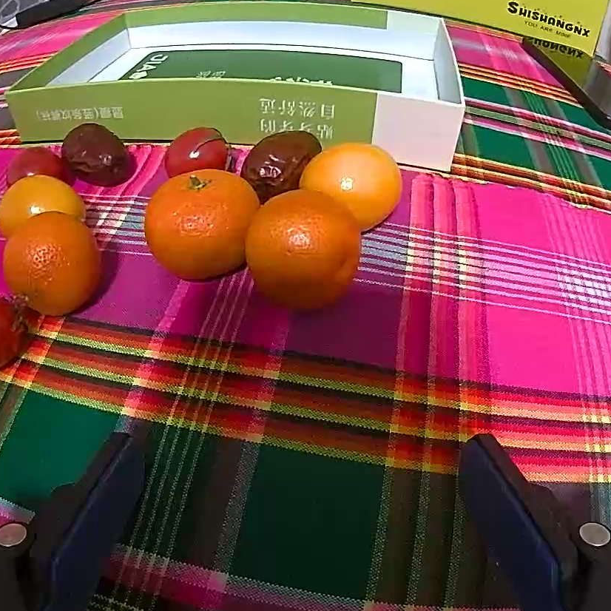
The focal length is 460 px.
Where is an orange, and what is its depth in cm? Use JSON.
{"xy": [301, 242], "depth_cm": 12.6}
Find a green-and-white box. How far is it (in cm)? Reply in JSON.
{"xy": [244, 68], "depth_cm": 26.6}
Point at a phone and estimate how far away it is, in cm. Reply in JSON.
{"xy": [605, 98], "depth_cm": 25.7}
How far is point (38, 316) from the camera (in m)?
0.150
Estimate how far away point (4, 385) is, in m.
0.132
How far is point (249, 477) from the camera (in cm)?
11.7
